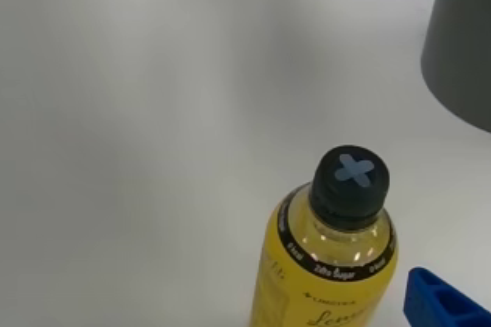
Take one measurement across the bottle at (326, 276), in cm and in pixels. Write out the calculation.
Physical size ≈ 5.9 cm
Opposite edges: (264, 245), (378, 302)
Apparent size = √((378 - 264)² + (302 - 245)²) = 127 px
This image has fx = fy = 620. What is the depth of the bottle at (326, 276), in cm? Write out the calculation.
Distance from the camera = focal length · physical size / apparent size = 620 · 5.9 / 127 = 28.8 cm
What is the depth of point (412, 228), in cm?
47.7
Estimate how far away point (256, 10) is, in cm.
65.5
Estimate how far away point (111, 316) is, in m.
0.42
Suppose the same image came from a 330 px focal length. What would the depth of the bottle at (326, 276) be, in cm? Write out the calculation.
Distance from the camera = focal length · physical size / apparent size = 330 · 5.9 / 127 = 15.3 cm
